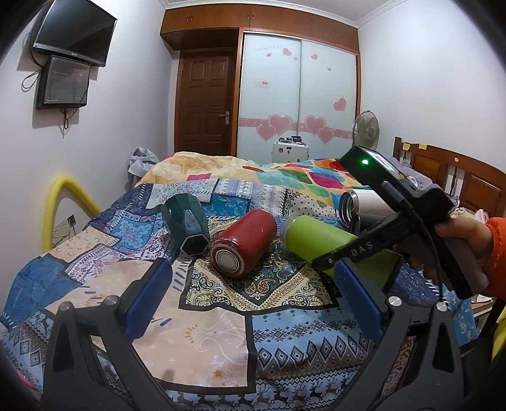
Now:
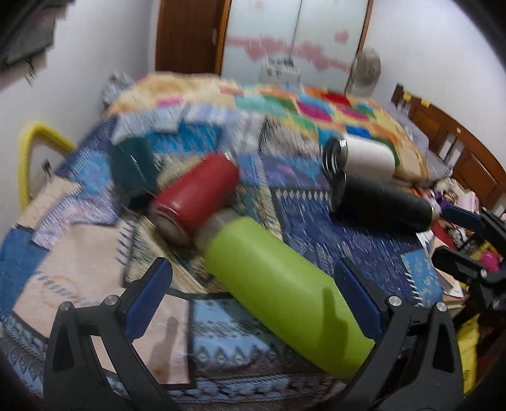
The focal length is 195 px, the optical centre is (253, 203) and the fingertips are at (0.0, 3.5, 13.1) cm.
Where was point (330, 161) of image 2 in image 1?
[345, 213]
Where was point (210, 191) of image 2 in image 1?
[258, 234]
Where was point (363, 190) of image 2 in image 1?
[374, 224]
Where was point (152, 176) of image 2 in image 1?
[204, 225]
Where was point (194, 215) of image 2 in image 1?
[250, 248]
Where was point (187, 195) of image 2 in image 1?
[242, 234]
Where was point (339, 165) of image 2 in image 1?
[353, 214]
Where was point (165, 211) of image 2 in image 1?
[227, 242]
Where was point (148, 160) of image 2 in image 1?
[200, 212]
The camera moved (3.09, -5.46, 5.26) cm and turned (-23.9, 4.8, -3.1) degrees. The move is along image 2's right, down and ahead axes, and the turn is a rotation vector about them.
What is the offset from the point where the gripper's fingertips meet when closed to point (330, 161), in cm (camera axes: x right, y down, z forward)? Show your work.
In image 1: (345, 213)
Lens distortion: too large to triangulate
Estimated depth: about 32.3 cm
Right of the camera: about 13.8 cm
Down from the camera: about -7.7 cm
Offset = (right, down, depth) - fingertips = (13.8, -7.7, 32.3) - (0.0, 3.5, 13.1) = (13.8, -11.2, 19.2) cm
Is that point where the fingertips would close? no
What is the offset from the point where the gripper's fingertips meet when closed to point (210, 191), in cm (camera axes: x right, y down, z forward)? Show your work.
In image 1: (258, 234)
Lens distortion: small
With the camera's turn undone = (258, 234) rotated by (23.9, -4.8, 3.1) degrees = (242, 151)
Shift in y = 151 - 191 = -40 px
Pixels from centre = 151 - 203 = -52 px
Depth = (focal length * move down - pixels from centre * move ahead) / shift = (195 * (-5.46) - (-52) * 5.26) / (-40) = (-1064.7 - (-273.52)) / (-40) = -791.18 / (-40) = 19.8 cm
Right of the camera = (x - centre x) * depth / focal length = (210 - 253) * 19.8 / 195 = -4.4 cm
Down from the camera = (y - centre y) * depth / focal length = (191 - 203) * 19.8 / 195 = -1.2 cm
Offset = (right, down, depth) - fingertips = (-4.4, -1.2, 19.8) - (0.0, 3.5, 13.1) = (-4.4, -4.7, 6.7) cm
Is that point where the fingertips would close? no
